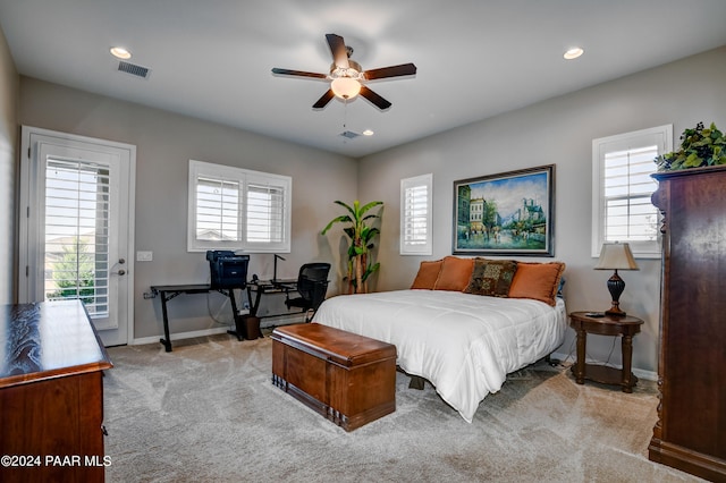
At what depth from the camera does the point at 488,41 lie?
310 centimetres

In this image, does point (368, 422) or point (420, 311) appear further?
point (420, 311)

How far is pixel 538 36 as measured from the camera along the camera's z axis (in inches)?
119

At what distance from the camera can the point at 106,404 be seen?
9.09 ft

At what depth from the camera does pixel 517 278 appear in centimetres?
398

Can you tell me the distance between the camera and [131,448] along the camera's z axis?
85.7 inches

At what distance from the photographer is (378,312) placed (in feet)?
10.3

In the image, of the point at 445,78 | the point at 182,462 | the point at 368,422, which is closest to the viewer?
the point at 182,462

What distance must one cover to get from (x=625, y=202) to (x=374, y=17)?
300cm

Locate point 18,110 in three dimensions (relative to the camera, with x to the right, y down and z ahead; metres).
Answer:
(-3.60, -1.37, 3.78)

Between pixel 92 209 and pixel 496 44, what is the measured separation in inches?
181

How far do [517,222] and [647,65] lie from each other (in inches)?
77.0

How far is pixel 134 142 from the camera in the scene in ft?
14.7

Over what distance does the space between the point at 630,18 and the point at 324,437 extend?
149 inches

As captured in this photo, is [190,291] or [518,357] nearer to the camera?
[518,357]

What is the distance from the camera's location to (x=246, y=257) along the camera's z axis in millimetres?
4754

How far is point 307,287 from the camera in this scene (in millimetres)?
4871

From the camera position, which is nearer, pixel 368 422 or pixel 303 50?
pixel 368 422

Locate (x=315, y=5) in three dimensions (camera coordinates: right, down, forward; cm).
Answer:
(-35, -173, 265)

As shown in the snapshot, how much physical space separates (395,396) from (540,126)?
3552mm

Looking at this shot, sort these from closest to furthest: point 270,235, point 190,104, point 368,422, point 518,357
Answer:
point 368,422, point 518,357, point 190,104, point 270,235

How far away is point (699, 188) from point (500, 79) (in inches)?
89.4

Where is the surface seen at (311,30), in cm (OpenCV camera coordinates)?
(-42, -173, 295)
